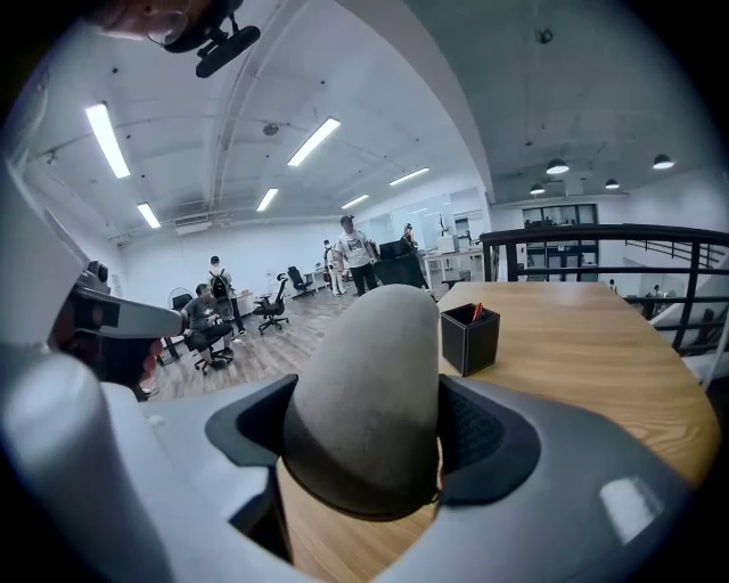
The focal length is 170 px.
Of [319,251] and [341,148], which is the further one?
[319,251]

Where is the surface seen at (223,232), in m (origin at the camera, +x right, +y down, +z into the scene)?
(-4.162, -1.649, 4.047)

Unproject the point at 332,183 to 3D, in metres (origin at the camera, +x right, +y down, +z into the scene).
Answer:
(-1.079, -3.374, 4.935)

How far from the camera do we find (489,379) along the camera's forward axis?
0.269 meters

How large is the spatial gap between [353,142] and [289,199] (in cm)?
276.5

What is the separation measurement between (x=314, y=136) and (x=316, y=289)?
4688mm

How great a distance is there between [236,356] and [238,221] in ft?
12.370

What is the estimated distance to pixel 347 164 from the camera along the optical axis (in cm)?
408.3

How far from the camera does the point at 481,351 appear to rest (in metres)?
0.281

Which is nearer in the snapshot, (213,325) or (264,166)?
(213,325)

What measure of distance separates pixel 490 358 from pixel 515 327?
212 millimetres

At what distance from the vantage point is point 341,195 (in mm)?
5904

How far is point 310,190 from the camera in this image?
499.5 centimetres

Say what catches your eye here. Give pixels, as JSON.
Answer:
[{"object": "case", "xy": [370, 388]}]

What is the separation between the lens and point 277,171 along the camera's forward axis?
3.435 m

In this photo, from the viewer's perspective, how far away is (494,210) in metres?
5.544

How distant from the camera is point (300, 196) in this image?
506.3 centimetres

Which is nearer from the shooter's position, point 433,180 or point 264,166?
point 264,166
